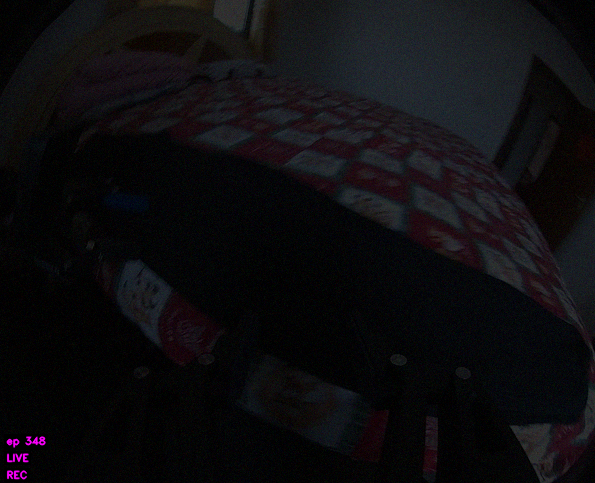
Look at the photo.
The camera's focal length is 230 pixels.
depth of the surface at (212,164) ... 25.7 centimeters
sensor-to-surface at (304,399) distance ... 12.9 centimeters
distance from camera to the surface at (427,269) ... 18.1 centimeters
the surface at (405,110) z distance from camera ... 176.5 centimeters
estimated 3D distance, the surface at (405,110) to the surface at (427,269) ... 236.5 centimeters
